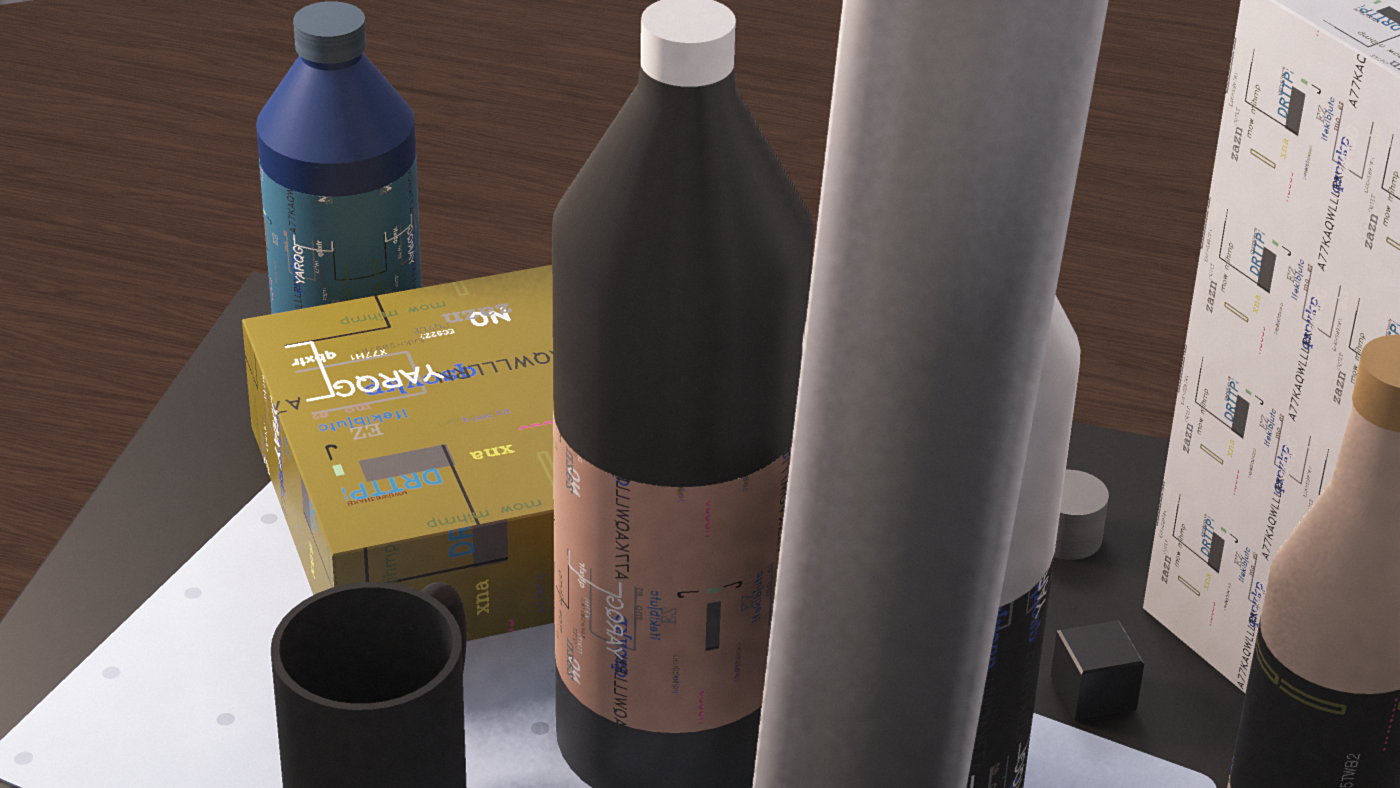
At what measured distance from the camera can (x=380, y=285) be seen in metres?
1.223

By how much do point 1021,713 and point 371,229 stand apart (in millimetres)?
402

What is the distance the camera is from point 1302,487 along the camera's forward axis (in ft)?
3.371

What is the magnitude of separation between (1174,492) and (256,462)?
39.2 cm

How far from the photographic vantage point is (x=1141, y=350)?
2.866 meters

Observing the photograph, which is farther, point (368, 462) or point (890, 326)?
point (368, 462)

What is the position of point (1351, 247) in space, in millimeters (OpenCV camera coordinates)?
(225, -51, 963)

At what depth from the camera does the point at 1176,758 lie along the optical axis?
1.070m

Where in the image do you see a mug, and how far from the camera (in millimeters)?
(366,666), 1003 millimeters

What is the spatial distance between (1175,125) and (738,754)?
2.298 metres

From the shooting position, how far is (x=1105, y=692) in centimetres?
107.9

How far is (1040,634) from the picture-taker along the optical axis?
935mm

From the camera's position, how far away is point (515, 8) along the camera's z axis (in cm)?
340.3

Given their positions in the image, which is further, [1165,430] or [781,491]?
[1165,430]

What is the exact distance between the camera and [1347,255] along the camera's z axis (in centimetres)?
96.6

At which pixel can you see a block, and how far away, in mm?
(1097, 670), 1071 mm

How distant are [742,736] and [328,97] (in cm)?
33.9

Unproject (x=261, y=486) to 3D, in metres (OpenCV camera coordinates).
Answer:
(-0.187, 0.039, 1.188)

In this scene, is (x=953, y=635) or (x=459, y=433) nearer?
(x=953, y=635)
